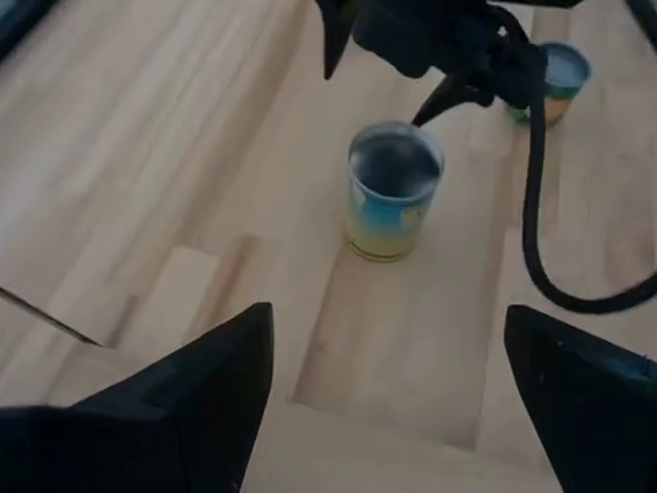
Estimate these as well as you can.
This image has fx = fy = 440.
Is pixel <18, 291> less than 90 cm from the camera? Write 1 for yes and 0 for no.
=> 1
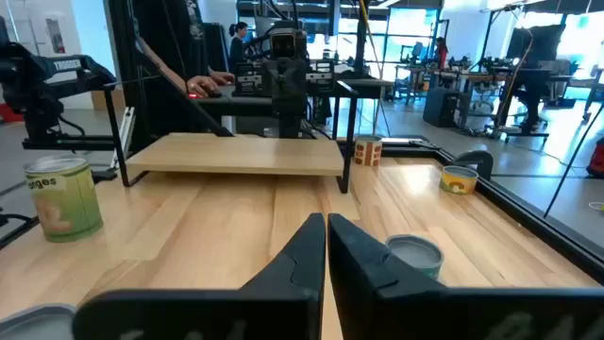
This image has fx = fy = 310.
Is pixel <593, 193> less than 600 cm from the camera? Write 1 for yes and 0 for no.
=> 1
